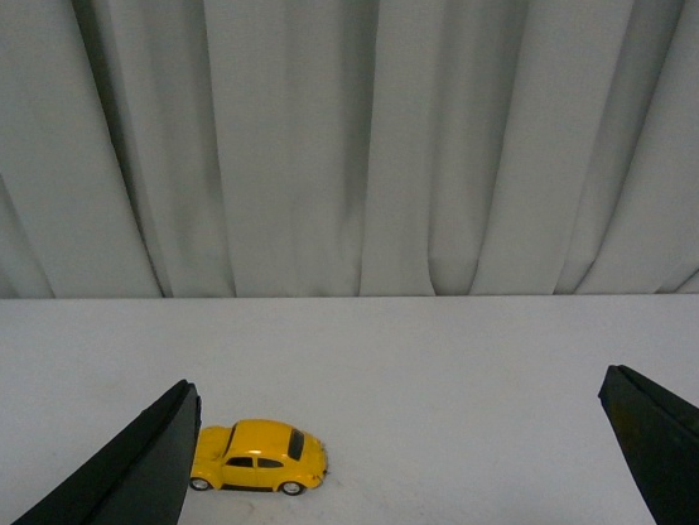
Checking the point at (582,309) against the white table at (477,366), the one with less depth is the white table at (477,366).
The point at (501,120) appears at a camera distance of 48 cm.
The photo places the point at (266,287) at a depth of 58 cm.
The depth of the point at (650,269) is 56 cm.
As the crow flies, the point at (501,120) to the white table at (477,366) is 24 cm.
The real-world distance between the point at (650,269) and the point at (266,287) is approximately 43 cm.
